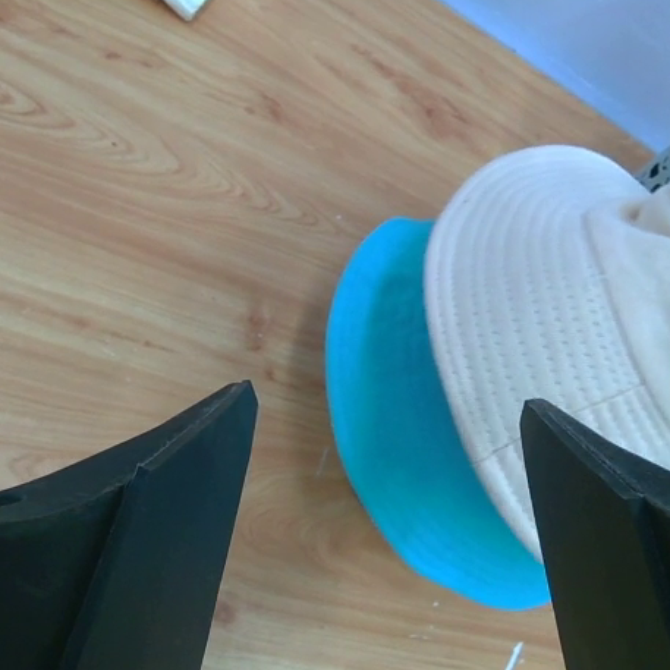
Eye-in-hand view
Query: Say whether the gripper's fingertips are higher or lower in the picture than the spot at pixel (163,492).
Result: higher
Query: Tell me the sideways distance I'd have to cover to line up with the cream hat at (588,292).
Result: 2.7 inches right
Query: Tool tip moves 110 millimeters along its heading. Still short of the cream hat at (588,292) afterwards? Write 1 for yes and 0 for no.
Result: 0
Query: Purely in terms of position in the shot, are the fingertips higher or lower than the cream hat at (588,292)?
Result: lower
